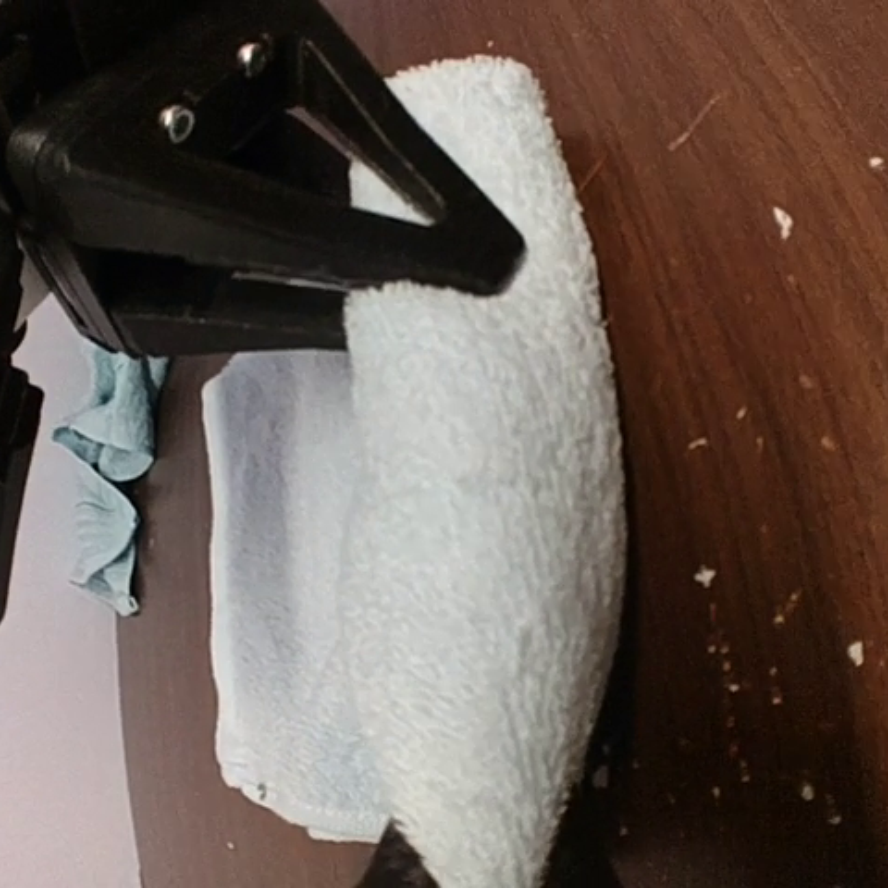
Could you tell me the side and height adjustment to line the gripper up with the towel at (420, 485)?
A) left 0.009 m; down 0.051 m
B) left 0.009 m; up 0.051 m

B

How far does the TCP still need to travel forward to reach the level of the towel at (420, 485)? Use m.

0.008 m

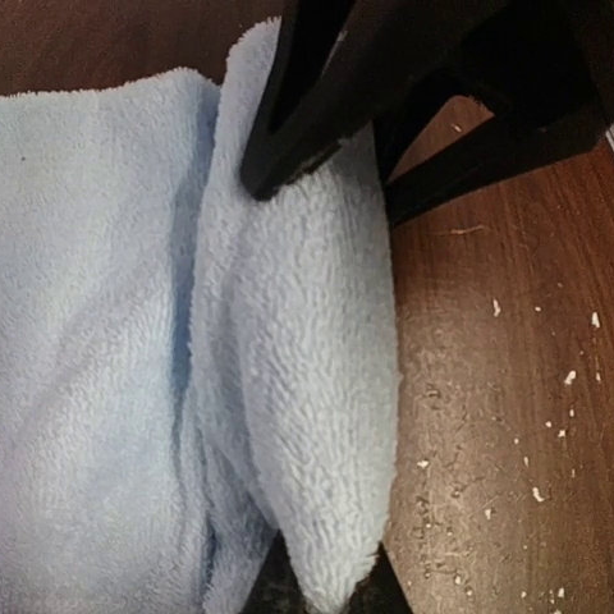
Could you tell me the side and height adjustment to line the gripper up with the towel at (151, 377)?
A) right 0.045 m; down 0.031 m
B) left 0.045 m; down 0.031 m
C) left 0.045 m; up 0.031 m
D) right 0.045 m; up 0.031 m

C

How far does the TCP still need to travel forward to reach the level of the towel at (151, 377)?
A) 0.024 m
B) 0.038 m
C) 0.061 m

A

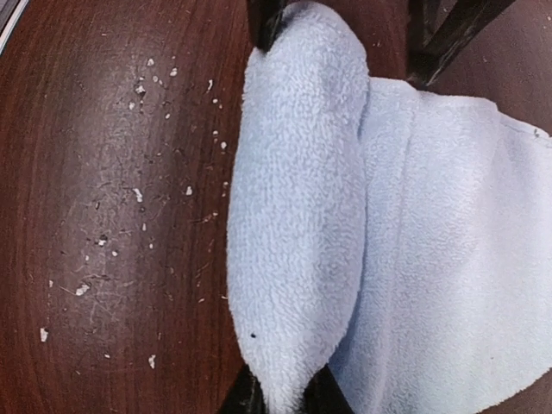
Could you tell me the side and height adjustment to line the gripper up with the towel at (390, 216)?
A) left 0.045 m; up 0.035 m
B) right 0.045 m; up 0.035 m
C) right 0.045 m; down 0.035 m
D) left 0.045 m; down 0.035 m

B

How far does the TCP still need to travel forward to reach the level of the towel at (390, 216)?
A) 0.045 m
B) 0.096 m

A

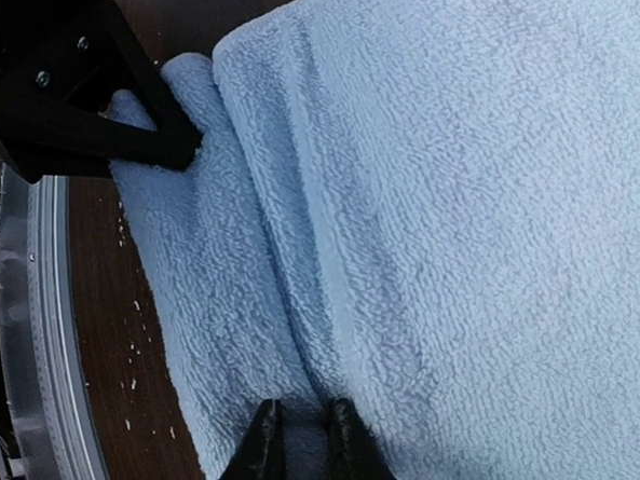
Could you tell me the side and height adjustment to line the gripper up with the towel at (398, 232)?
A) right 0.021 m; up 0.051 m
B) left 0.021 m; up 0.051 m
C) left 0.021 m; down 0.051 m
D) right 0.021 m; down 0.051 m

A

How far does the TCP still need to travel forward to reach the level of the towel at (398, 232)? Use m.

0.012 m

